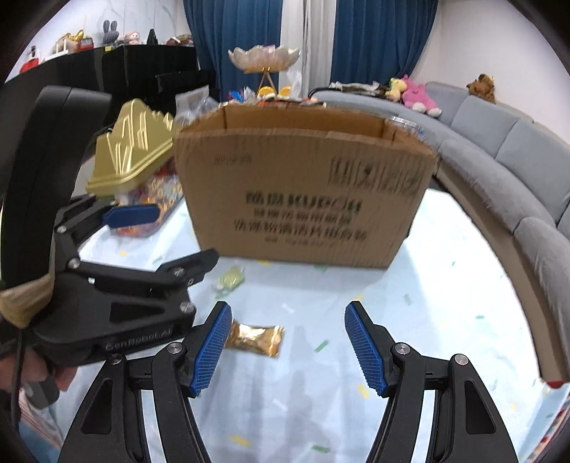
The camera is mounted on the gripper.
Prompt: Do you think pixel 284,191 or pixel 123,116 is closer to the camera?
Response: pixel 284,191

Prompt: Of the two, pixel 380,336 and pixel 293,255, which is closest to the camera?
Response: pixel 380,336

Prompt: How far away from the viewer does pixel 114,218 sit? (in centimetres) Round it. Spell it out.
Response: thirteen centimetres

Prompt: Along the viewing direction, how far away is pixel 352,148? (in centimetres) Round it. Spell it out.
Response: fifteen centimetres

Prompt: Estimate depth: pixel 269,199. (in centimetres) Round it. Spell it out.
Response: nineteen centimetres

